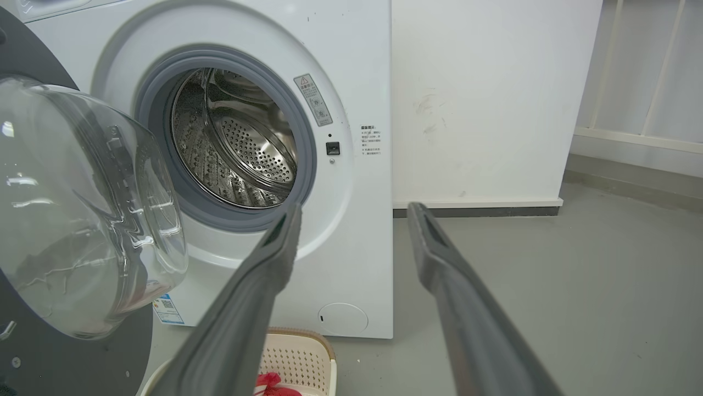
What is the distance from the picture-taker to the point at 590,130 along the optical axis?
1.38 meters

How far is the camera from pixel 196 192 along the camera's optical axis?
58.4 cm

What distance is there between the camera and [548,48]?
32.70 inches

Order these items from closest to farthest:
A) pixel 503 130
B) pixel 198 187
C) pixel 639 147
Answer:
pixel 198 187 < pixel 503 130 < pixel 639 147

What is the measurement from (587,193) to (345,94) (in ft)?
4.56

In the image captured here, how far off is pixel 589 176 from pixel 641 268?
677mm

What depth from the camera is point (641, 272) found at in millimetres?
769

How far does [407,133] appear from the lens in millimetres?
996

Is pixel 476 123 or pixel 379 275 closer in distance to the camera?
pixel 379 275

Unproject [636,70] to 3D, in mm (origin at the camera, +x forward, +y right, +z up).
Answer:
(1149, 1297, 568)

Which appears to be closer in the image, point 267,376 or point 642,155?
point 267,376

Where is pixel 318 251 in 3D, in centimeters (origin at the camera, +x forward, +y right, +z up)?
(53.0, -6.1, -10.6)

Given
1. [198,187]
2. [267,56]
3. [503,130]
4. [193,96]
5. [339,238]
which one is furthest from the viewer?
[503,130]

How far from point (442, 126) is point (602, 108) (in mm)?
1024

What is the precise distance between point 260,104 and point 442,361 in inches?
32.38

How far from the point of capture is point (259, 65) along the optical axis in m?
0.41

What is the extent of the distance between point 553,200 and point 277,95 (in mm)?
1127

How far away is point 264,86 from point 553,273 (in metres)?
0.94

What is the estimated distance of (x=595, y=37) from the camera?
0.80m

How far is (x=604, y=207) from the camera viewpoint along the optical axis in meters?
1.11

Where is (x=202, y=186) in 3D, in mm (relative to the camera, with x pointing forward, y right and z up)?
(612, -331, 23)

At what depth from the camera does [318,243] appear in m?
0.53
